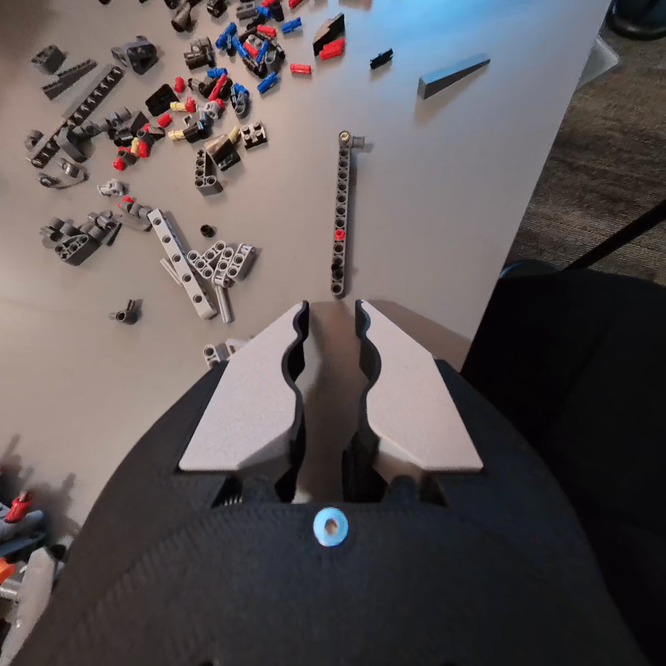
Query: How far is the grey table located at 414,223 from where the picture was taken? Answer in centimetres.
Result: around 16.2 centimetres
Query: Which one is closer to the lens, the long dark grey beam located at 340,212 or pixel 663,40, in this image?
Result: the long dark grey beam located at 340,212
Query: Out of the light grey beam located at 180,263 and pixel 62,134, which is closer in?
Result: the light grey beam located at 180,263
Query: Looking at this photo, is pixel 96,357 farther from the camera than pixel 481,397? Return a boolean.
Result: true
